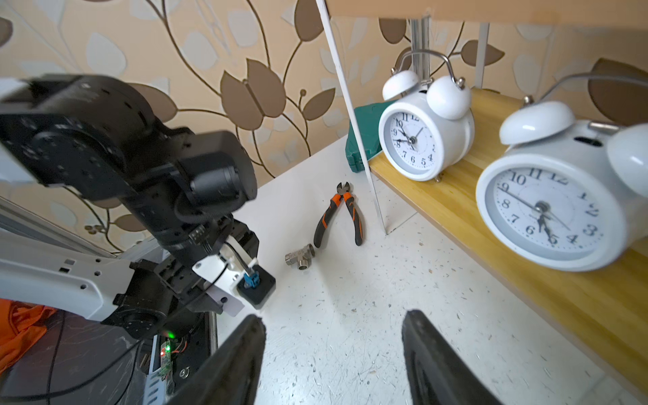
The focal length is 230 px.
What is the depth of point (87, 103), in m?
0.16
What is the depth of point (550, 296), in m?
0.16
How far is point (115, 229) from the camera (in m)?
0.60
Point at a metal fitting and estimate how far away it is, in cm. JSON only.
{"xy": [300, 256], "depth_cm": 41.6}
